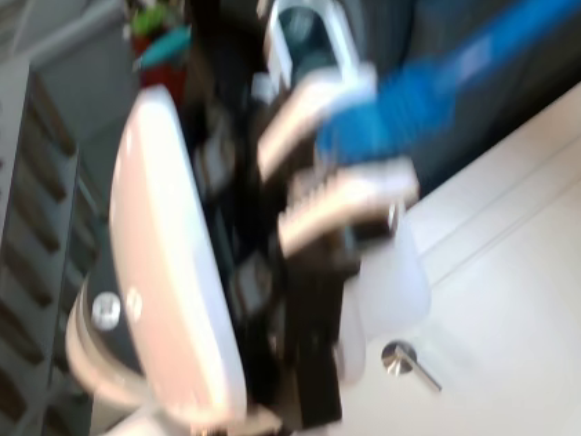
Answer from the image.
[request] What's farther from the viewpoint: the surface at 33,50 or the surface at 530,129? Use a full sentence.
[reply] Of the surface at 33,50 and the surface at 530,129, the one with the larger depth is the surface at 33,50.
[request] Based on this photo, what's the distance between the surface at 33,50 and the surface at 458,197? No need to be exact. Use a full sentence.
[reply] The vector from the surface at 33,50 to the surface at 458,197 has a length of 2.4 m.
[request] Give me the range from the camera to the surface at 458,197. No need to be exact. Use a full sentence.
[reply] The distance between the camera and the surface at 458,197 comes out to 1.8 m.
[request] What is the depth separation between the surface at 489,215 and the surface at 48,126, the farther of the two? No need to be exact. Use a full sentence.
[reply] The depth of the surface at 48,126 minus the depth of the surface at 489,215 comes out to 2.1 m.
[request] i need the depth for the surface at 536,261
No need to be exact. Use a full sentence.
[reply] By my estimate, the surface at 536,261 is 1.7 m from the camera.
[request] Estimate the distance that separates the surface at 536,261 and the surface at 530,129. No need to be exact. Use a full sentence.
[reply] Measured point to point, the surface at 536,261 and the surface at 530,129 are 0.3 m apart.
